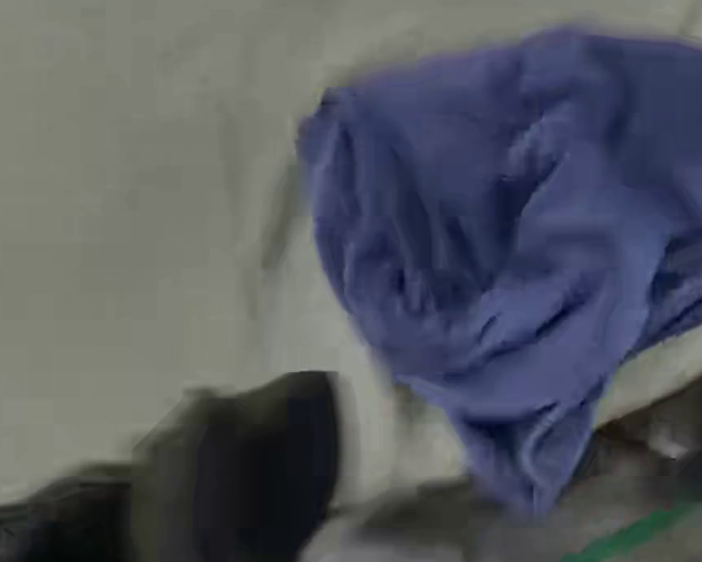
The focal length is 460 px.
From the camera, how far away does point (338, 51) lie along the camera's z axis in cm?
25.0

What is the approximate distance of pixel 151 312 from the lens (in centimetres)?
23.5

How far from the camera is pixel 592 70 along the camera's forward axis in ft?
0.700

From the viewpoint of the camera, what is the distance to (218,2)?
0.891 feet

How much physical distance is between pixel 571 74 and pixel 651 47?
2.80 inches

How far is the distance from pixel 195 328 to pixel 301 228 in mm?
74

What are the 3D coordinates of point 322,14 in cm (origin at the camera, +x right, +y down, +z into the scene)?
(-2.8, -16.1, 25.8)

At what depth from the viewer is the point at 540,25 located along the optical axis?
237mm

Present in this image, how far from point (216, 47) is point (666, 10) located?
1.026 feet

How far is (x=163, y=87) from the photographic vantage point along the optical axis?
0.261 m

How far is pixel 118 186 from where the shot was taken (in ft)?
0.825

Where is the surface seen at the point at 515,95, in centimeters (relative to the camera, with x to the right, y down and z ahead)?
(8.5, -9.8, 21.8)

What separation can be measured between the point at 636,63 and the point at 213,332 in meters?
0.283

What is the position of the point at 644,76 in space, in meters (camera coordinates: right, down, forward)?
(0.170, -0.119, 0.213)

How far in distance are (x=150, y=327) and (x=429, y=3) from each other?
9.73 inches

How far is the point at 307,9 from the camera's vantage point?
261 mm

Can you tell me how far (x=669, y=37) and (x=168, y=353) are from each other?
359 mm

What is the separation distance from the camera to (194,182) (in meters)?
0.245
